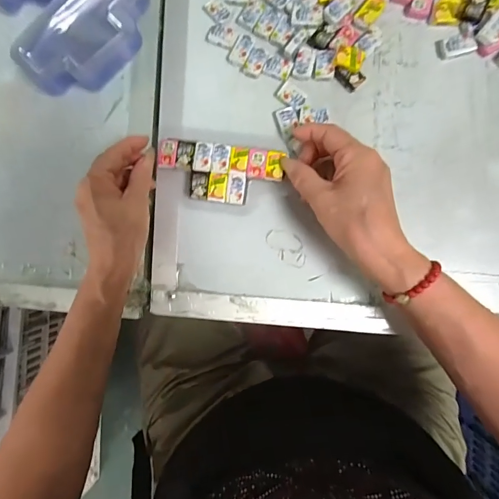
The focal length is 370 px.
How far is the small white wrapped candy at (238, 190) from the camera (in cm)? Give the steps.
Opposite edges: (238, 171), (235, 205)
Real size: about 3.2 cm
Size in pixels = sqrt((238 - 235)^2 + (205 - 171)^2) = 34 px
Depth = focal length * real size / size in pixels = 370 * 3.2 / 34 = 34.8 cm
